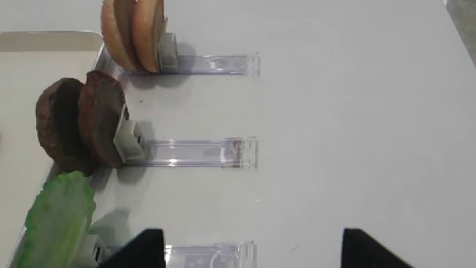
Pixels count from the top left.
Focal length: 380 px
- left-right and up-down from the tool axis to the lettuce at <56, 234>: left by 13.4 centimetres, down by 6.7 centimetres
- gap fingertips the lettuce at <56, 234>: 19.6 centimetres
